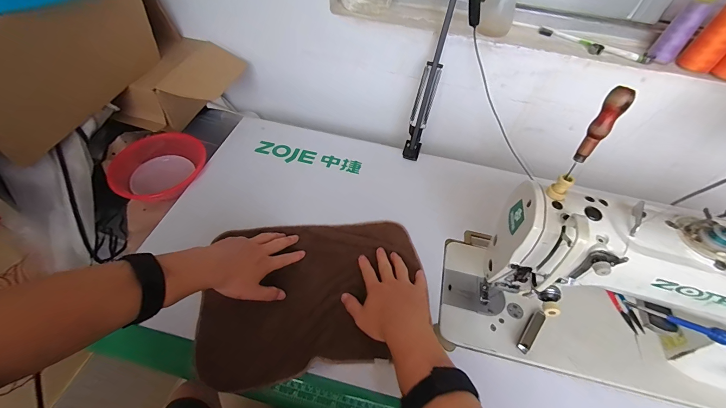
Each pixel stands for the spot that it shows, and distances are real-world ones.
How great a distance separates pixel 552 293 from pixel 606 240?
0.094 metres

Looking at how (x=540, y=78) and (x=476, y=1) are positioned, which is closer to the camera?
(x=476, y=1)

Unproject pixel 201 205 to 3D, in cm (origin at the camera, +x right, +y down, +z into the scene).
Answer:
(-28.9, 0.2, 58.0)

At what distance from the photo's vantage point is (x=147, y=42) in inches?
25.55

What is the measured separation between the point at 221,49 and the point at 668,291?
892mm

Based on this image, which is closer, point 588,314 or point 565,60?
point 588,314

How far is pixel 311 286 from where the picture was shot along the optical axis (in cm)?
49.4

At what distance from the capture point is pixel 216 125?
849 millimetres

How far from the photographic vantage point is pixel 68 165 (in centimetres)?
55.1

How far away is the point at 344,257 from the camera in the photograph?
530 millimetres

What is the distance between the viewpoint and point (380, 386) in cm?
42.1

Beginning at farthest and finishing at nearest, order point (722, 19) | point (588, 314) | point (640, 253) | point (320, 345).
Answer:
point (722, 19) → point (588, 314) → point (320, 345) → point (640, 253)

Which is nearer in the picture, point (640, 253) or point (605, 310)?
point (640, 253)

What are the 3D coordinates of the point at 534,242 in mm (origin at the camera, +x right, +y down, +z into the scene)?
(184, 41, 350)

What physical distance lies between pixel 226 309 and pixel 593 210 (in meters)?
0.469

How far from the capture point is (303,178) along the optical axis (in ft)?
2.166

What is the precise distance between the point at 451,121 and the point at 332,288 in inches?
17.25

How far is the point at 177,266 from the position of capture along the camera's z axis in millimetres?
347

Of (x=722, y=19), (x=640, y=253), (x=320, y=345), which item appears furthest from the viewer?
(x=722, y=19)

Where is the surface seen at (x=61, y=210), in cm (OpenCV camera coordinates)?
(-52.1, 1.1, 56.2)

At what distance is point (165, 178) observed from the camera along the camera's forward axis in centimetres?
62.9

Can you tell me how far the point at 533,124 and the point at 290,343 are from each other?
663 mm

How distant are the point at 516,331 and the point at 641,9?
615 millimetres
